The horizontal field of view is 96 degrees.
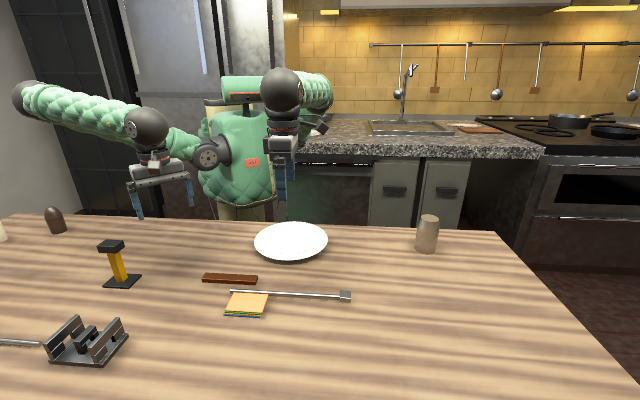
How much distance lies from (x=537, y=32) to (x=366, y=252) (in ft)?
10.453

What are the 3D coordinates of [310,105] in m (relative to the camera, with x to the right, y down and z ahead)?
(-0.026, -0.254, 0.779)

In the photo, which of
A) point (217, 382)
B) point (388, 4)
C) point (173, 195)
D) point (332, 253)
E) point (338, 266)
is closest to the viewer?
point (217, 382)

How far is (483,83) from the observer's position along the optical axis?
299.3 centimetres

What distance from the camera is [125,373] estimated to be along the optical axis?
58.6cm

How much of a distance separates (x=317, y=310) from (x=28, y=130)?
331.2cm

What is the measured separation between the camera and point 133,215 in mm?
2843

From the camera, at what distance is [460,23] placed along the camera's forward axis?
2802 mm

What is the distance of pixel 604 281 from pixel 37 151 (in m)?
4.786

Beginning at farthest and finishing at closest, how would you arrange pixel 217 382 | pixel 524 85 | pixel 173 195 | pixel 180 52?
pixel 524 85 > pixel 173 195 > pixel 180 52 > pixel 217 382

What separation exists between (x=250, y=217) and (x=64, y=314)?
105.2 cm

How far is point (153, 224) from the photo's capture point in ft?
3.822

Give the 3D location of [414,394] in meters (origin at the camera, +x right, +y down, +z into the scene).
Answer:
(0.179, 0.369, 0.549)

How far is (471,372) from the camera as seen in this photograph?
0.589 m

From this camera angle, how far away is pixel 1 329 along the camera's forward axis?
2.253 feet

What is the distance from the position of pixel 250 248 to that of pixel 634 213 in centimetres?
253.5

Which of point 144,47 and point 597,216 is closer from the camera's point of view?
point 597,216

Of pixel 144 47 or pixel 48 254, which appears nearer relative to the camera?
pixel 48 254

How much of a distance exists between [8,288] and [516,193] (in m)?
2.652

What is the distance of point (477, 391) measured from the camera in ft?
1.818

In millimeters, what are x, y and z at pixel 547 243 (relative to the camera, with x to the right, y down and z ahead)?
(1602, 306, 2040)

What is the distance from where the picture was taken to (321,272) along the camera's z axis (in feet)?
2.904

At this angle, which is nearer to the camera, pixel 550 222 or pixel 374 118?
pixel 550 222
